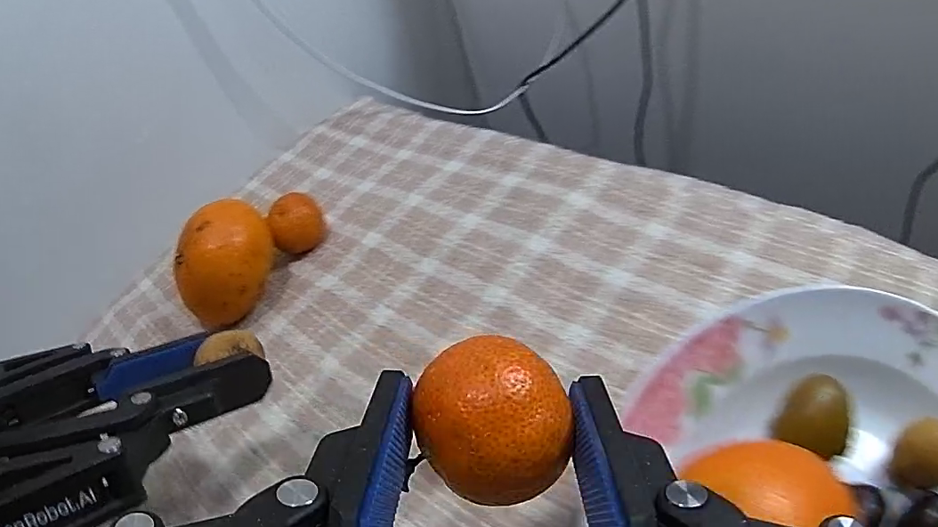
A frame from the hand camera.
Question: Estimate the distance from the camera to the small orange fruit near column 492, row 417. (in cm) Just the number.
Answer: 10.2

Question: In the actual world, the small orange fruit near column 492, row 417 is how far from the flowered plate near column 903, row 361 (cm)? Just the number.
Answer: 17.7

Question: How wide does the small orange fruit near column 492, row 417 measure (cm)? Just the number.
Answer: 3.1

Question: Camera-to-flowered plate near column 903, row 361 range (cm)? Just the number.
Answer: 16.7

